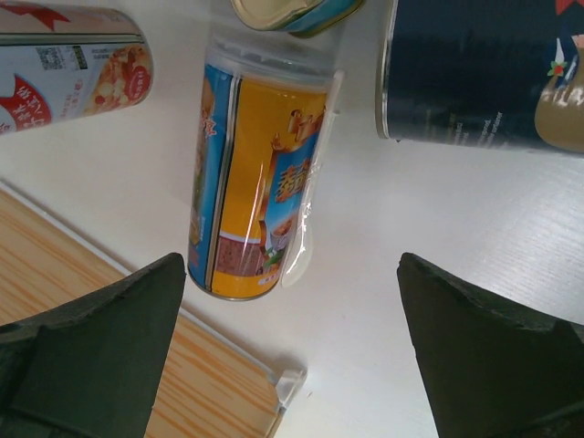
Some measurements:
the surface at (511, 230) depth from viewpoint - 19.7 centimetres
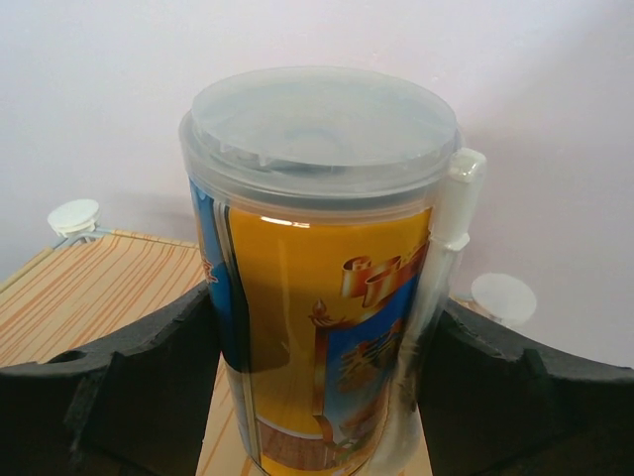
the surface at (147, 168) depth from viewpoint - 39.3 centimetres
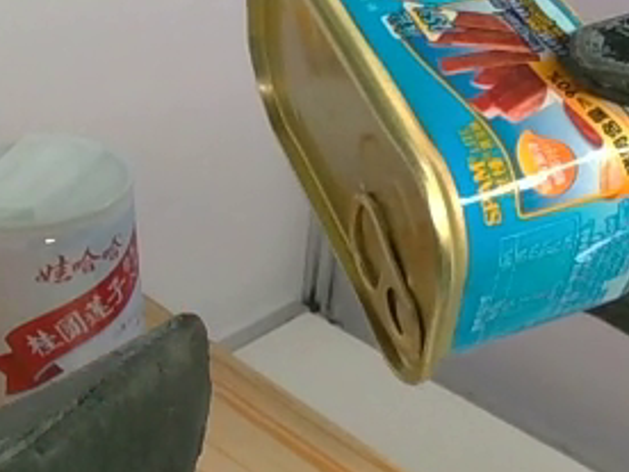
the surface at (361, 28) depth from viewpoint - 16.1 centimetres
